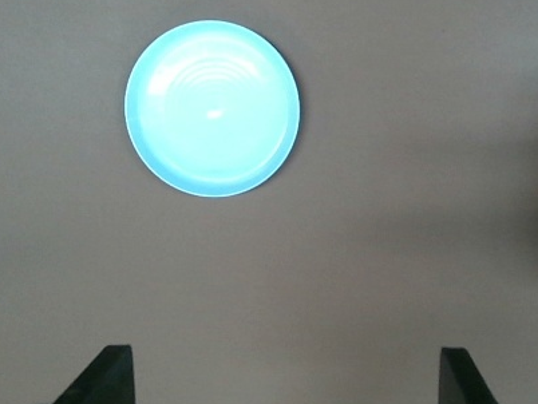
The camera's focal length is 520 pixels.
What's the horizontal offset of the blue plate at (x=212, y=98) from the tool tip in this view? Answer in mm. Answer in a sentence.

The side offset from the fingertips to the blue plate at (x=212, y=98) works out to 105 mm to the left.

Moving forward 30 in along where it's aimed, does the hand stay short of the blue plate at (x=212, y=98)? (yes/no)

No

